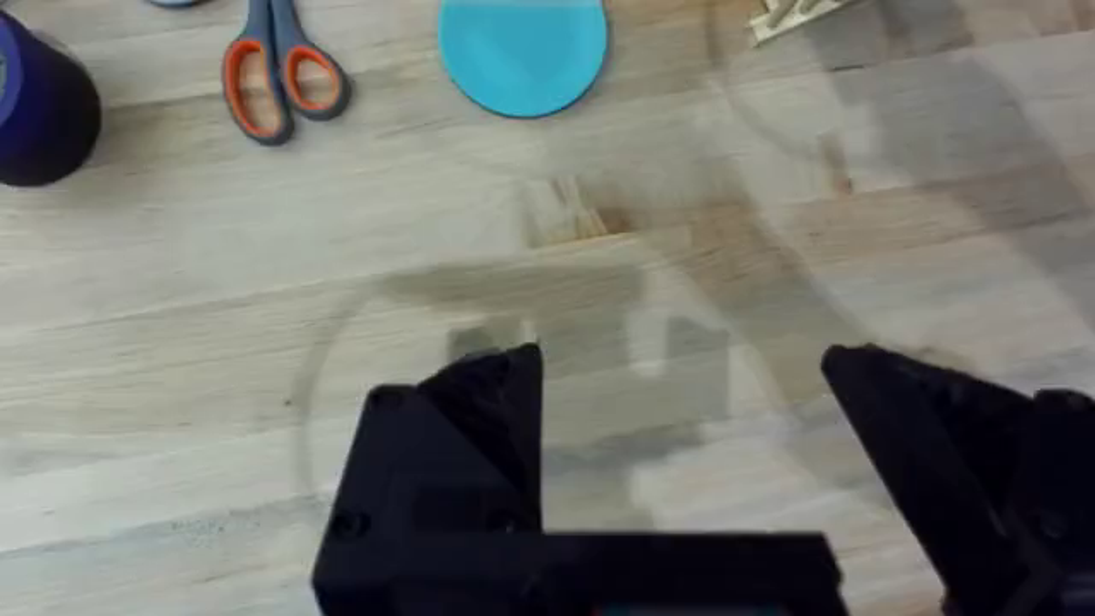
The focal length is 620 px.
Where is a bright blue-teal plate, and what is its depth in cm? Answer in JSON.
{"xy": [522, 45], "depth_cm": 42.7}
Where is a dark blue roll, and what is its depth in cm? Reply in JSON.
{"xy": [52, 110], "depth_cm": 36.7}
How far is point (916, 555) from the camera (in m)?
0.448
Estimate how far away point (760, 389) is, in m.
0.440
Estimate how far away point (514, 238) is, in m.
0.429
